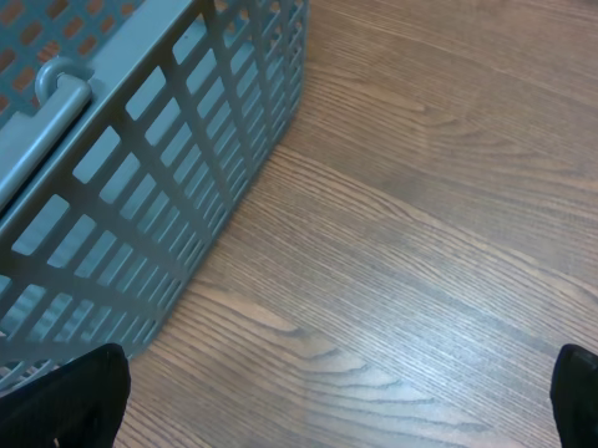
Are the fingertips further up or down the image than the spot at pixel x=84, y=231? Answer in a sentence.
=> The fingertips are further down in the image.
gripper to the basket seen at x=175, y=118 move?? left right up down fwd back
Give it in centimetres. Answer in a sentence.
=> The hand-frame displacement from the fingertips to the basket seen at x=175, y=118 is 8.6 cm left, 2.8 cm up and 15.2 cm forward.
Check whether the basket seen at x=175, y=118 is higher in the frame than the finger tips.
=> Yes.
